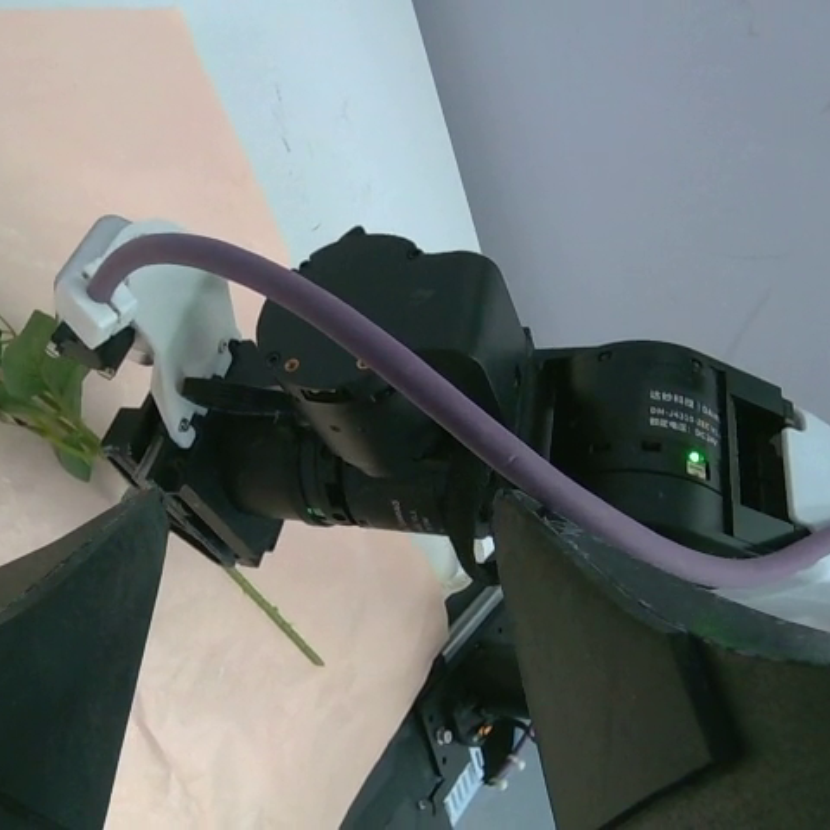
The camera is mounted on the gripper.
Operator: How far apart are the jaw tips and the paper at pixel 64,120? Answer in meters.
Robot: Estimated at 0.344 meters.
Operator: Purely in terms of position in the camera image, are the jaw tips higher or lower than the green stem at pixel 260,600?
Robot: In the camera image, the jaw tips appear higher than the green stem at pixel 260,600.
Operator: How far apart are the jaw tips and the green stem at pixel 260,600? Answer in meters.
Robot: Estimated at 0.314 meters.
